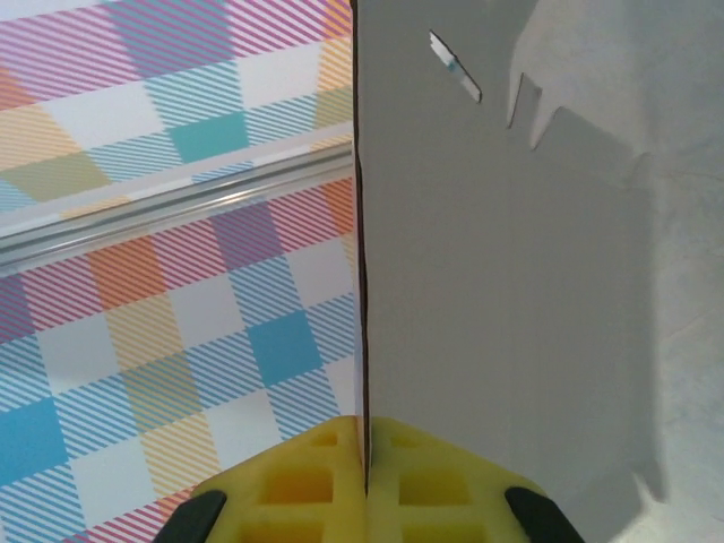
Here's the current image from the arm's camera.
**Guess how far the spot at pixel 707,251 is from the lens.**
about 30.8 cm

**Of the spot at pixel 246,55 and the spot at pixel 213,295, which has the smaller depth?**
the spot at pixel 246,55

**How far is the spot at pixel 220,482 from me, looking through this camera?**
about 6.6 cm

